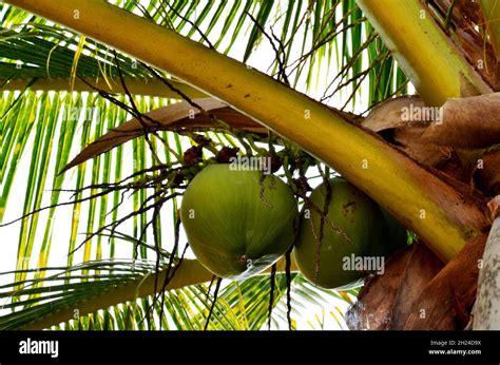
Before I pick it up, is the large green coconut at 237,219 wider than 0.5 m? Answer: No
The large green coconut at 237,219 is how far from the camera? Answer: About 2.34 m
